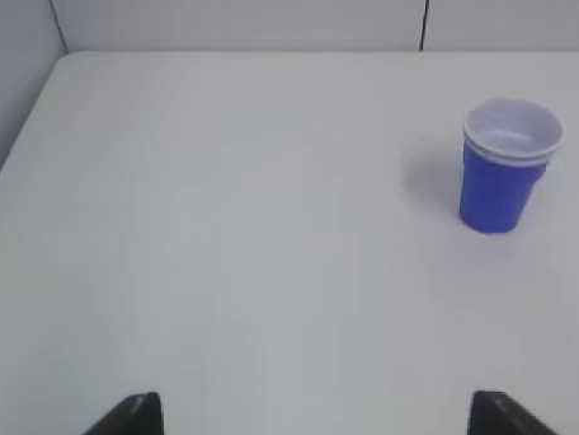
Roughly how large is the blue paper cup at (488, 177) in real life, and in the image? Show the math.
Real span ≈ 10.4 cm
Edges: (465, 221), (528, 102)
Apparent span = √((528 - 465)² + (221 - 102)²) = 135 px
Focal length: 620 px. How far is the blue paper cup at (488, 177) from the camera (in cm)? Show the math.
Depth = focal length · real span / apparent span = 620 · 10.4 / 135 = 47.8 cm
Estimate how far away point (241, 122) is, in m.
0.62
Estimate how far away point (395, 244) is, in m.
0.51
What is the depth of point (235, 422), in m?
0.41
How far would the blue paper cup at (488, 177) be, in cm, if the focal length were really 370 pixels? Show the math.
Depth = focal length · real span / apparent span = 370 · 10.4 / 135 = 28.5 cm
